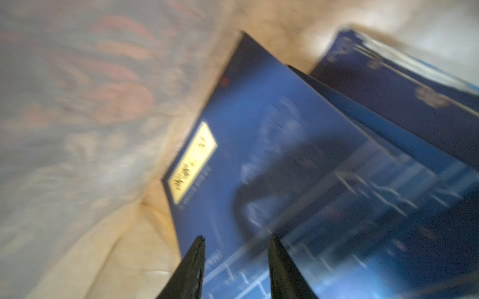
the yellow-labelled book at [272, 145] sideways distance from gripper (centimeters; positive means left) = -2.2
the yellow-labelled book at [272, 145] forward separation from the jaw tips along the gripper's pointing direction (centimeters) = 3.5
